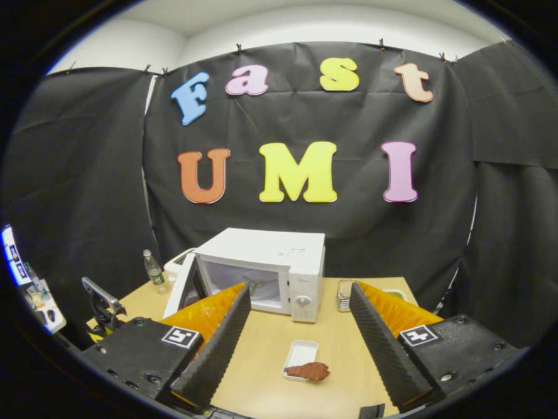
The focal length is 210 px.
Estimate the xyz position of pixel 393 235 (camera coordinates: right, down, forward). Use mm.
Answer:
(541, 142, 840)

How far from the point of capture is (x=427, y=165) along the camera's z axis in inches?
29.03

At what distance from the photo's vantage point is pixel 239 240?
72.4cm

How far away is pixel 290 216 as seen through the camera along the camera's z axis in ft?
3.12

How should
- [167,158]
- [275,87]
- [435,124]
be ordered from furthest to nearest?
[167,158], [275,87], [435,124]

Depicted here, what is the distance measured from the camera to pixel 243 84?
34.71 inches

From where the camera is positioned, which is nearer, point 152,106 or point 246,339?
point 246,339

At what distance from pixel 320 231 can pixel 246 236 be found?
35.9cm

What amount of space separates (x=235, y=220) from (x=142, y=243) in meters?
0.65

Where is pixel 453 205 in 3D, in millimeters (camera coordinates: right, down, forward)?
(851, -21, 717)

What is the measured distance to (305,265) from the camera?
51.9 cm

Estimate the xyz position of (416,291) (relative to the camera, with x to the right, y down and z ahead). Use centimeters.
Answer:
(75.8, 52.8, 85.0)

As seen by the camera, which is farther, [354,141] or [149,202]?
[149,202]

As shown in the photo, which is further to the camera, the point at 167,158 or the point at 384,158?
the point at 167,158

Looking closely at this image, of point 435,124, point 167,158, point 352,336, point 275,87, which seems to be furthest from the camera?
point 167,158

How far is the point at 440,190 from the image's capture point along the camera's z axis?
732 millimetres

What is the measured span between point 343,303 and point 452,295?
2.649 feet

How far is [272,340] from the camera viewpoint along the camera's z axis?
0.48m

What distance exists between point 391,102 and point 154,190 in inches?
56.64

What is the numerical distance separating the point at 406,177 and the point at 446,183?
0.23m

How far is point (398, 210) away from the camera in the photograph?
32.09 inches

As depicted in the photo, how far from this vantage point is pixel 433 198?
0.75 metres

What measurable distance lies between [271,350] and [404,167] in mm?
954
